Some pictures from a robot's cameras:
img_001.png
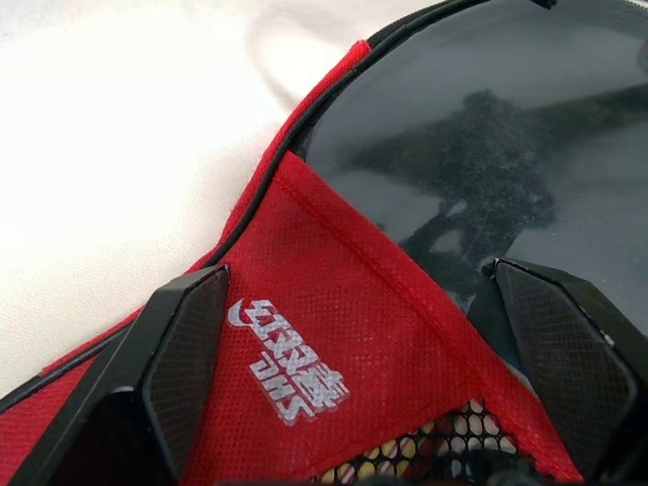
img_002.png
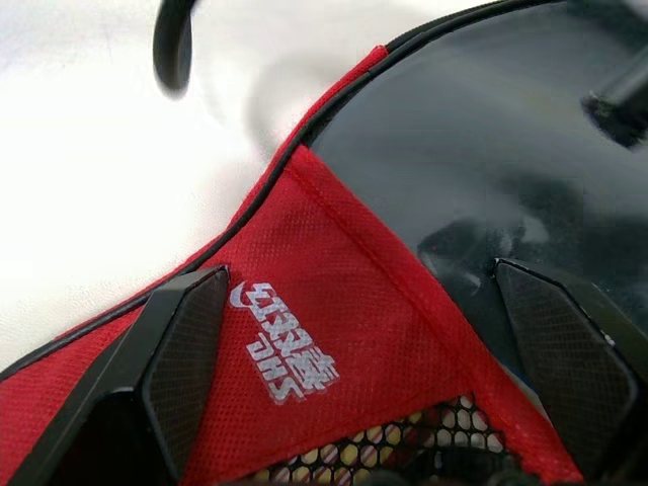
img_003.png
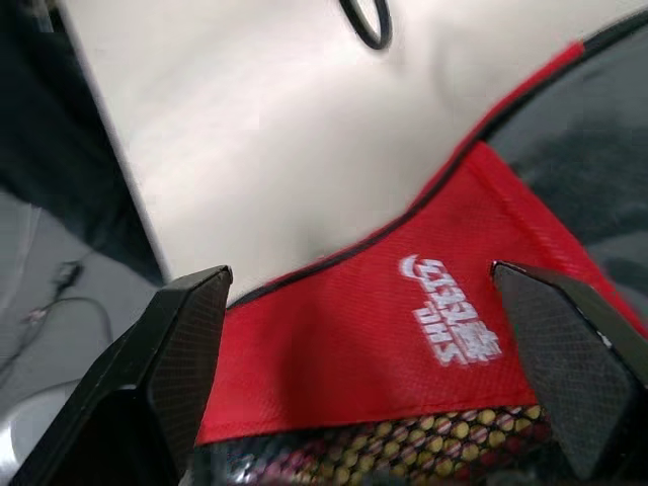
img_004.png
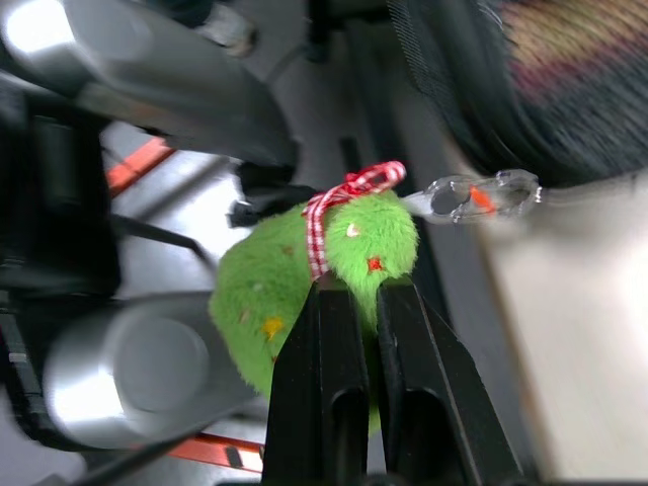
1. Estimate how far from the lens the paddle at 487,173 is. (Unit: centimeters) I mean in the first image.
Approximately 11 cm
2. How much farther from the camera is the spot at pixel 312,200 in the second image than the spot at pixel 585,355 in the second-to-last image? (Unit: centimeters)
4 cm
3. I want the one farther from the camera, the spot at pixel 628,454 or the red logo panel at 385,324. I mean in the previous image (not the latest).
The red logo panel at 385,324
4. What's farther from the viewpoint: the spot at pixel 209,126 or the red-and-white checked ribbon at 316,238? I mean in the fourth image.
The spot at pixel 209,126
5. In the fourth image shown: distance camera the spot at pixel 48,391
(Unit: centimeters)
Approximately 24 cm
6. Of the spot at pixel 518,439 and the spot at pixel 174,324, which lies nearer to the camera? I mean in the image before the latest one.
The spot at pixel 174,324
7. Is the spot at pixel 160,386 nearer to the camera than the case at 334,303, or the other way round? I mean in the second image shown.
The spot at pixel 160,386
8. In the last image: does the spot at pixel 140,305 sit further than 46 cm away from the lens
No
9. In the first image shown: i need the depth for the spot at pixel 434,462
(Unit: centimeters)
Approximately 8 cm
